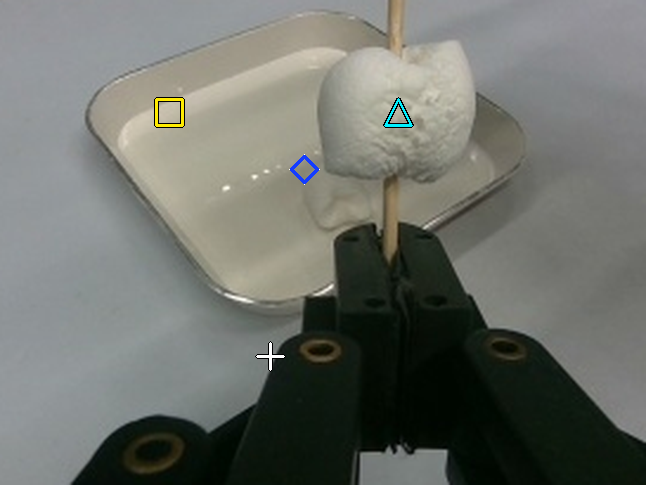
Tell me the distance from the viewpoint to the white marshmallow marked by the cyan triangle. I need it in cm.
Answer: About 10.0 centimetres.
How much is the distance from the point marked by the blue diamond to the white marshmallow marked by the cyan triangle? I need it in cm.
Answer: About 13.1 centimetres.
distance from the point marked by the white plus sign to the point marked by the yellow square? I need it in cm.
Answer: About 14.0 centimetres.
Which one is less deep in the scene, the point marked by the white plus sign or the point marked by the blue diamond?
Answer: The point marked by the white plus sign.
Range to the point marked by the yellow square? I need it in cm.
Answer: About 25.2 centimetres.
